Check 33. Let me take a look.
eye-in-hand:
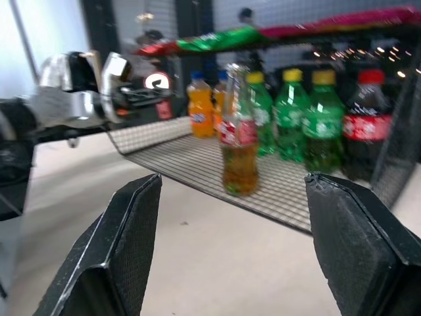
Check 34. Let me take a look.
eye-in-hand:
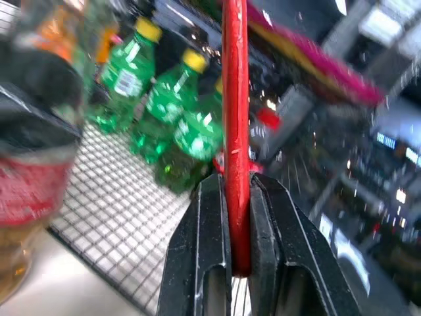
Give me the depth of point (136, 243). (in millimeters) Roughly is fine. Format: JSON {"estimate_mm": 242}
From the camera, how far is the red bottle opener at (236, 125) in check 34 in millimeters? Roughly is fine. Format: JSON {"estimate_mm": 73}
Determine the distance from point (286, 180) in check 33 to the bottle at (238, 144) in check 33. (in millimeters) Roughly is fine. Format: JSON {"estimate_mm": 121}
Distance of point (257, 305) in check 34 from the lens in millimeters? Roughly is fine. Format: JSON {"estimate_mm": 64}
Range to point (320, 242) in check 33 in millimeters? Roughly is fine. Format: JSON {"estimate_mm": 87}
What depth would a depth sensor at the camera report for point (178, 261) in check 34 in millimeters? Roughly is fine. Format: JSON {"estimate_mm": 60}
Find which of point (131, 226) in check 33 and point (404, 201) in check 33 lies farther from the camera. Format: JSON {"estimate": "point (404, 201) in check 33"}
